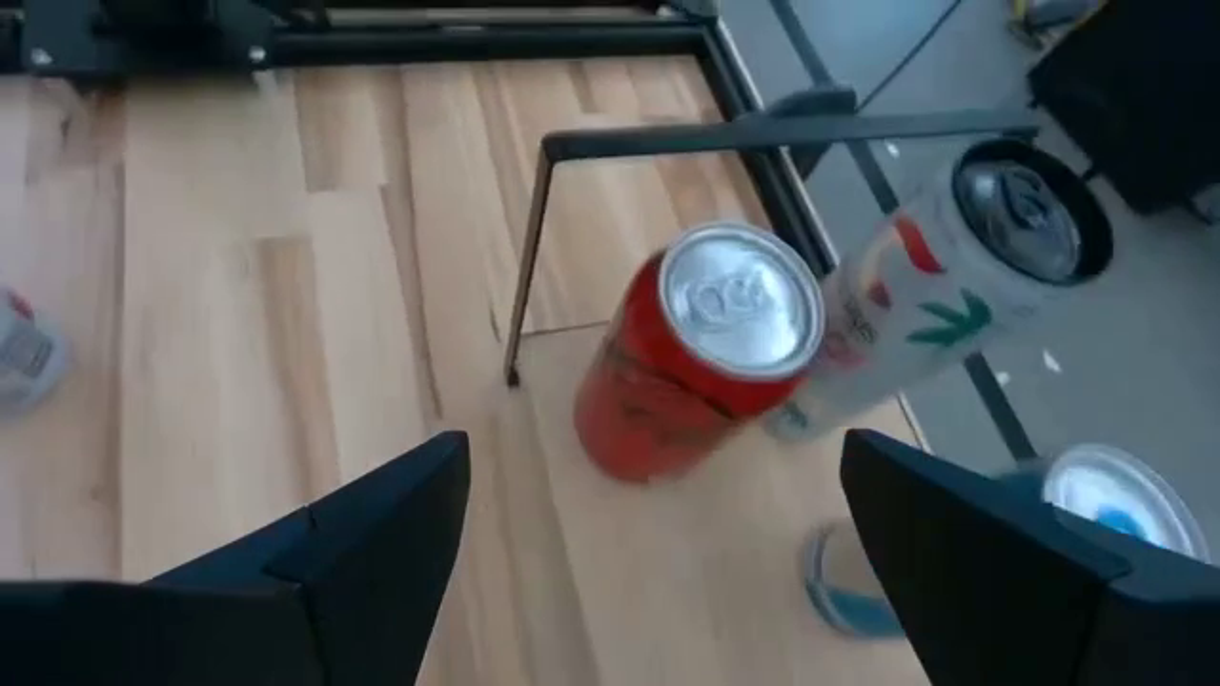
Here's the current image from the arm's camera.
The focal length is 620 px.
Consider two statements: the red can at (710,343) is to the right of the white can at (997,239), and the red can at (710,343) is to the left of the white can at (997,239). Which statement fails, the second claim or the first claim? the first claim
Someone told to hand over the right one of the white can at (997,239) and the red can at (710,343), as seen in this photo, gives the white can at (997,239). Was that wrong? no
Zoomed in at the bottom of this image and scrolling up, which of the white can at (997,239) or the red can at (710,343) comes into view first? the red can
